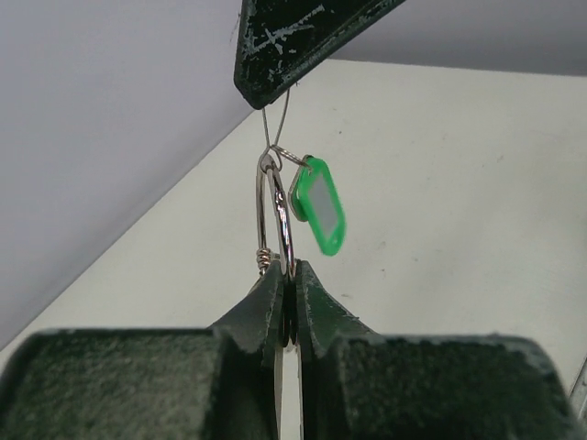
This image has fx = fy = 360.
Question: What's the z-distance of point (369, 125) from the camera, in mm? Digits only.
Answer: 651

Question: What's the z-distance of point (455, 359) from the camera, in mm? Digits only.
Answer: 33

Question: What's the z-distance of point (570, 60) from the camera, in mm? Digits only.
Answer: 583

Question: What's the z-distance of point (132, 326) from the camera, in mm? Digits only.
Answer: 548

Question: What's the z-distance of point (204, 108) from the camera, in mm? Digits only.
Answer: 770

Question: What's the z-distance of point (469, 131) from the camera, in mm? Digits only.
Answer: 556

